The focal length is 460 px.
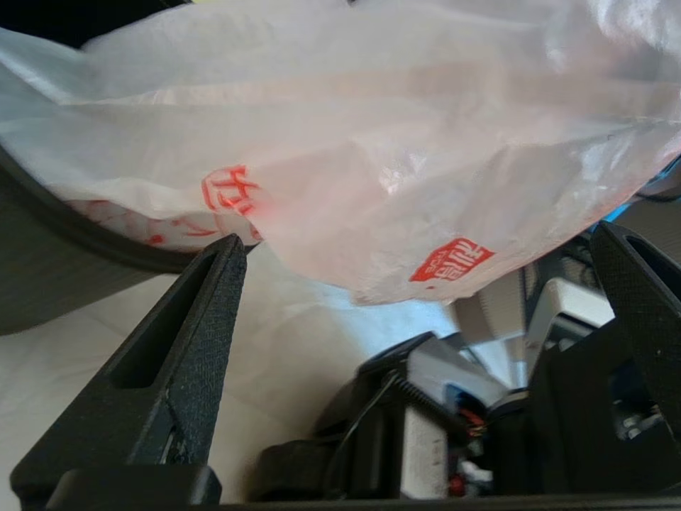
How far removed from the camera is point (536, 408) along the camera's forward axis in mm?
449

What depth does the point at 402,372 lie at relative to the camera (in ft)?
1.76

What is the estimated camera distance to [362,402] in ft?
1.74

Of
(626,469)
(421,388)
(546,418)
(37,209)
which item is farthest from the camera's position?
(421,388)

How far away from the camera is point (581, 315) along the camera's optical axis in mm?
483

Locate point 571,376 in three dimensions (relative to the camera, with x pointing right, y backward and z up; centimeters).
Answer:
(22.4, -42.5, -11.7)

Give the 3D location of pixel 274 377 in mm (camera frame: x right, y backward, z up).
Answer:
(-99, -718, -189)

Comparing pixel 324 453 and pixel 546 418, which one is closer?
pixel 546 418

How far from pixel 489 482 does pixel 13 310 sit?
49.6 centimetres

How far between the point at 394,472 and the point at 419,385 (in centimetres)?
10.7

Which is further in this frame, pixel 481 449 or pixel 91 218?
pixel 481 449

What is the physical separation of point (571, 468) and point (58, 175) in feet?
1.44

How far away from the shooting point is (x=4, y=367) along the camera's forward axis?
1.465ft

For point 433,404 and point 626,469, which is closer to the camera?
point 626,469

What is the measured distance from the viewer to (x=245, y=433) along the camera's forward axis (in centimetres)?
63.6

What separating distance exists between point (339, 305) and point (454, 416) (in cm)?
41.3

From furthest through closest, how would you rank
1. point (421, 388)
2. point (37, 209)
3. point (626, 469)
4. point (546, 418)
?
point (421, 388), point (546, 418), point (626, 469), point (37, 209)

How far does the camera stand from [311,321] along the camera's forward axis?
0.84 metres

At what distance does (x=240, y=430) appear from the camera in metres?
0.63

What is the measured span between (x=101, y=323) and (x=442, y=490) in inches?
16.65

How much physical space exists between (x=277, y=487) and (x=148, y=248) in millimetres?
370

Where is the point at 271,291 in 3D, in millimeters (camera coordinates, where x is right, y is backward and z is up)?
(-114, -785, -60)

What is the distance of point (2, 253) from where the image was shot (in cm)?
29.4
